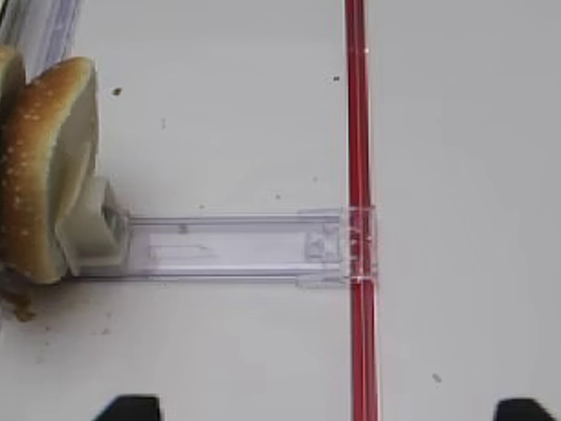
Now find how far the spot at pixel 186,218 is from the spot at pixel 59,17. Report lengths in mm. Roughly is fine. roughly 165 millimetres
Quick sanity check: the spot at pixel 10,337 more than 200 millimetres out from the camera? yes
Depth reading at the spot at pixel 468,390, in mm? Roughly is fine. roughly 360 millimetres
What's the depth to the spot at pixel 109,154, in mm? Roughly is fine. roughly 451 millimetres
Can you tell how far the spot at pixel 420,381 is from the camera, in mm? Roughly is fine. roughly 364 millimetres
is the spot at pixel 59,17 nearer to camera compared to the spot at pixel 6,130 no
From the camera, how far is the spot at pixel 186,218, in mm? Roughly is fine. roughly 423 millimetres
